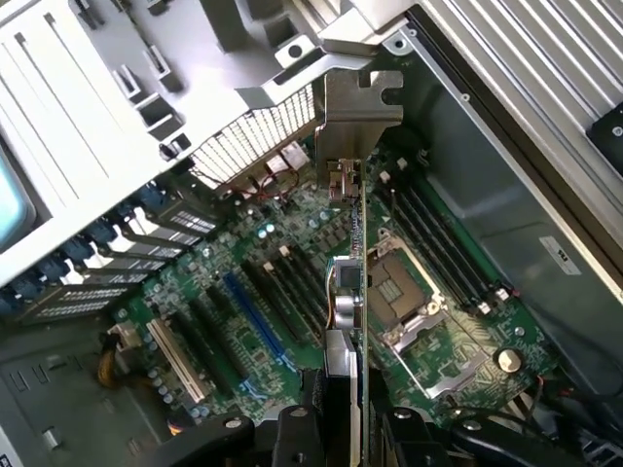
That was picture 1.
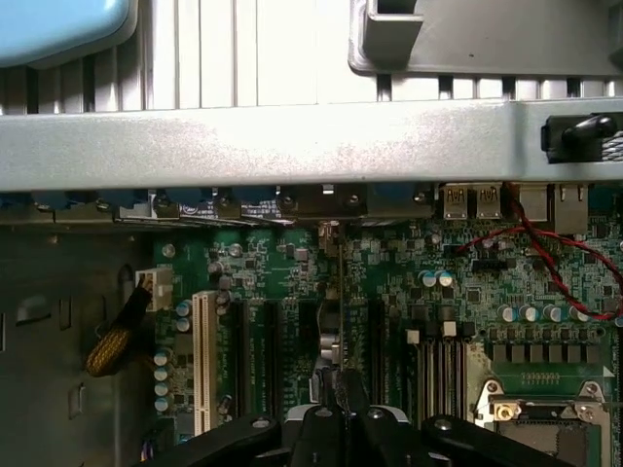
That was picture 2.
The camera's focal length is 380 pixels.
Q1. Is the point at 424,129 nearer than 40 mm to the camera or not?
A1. no

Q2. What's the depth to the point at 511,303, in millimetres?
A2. ~224 mm

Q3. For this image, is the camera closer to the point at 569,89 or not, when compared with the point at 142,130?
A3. no

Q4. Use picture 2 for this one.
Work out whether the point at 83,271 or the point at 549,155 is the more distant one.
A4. the point at 83,271

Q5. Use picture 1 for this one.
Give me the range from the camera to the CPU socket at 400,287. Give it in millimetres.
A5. ~356 mm

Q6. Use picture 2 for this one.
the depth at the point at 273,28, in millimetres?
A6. ~252 mm

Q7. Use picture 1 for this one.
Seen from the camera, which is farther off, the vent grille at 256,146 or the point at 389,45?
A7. the vent grille at 256,146

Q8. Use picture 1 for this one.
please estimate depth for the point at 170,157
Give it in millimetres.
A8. ~224 mm

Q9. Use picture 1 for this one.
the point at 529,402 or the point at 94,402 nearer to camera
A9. the point at 94,402

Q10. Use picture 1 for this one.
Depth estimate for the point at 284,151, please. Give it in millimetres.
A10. ~346 mm

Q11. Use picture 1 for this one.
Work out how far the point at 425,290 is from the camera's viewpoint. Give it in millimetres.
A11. ~356 mm

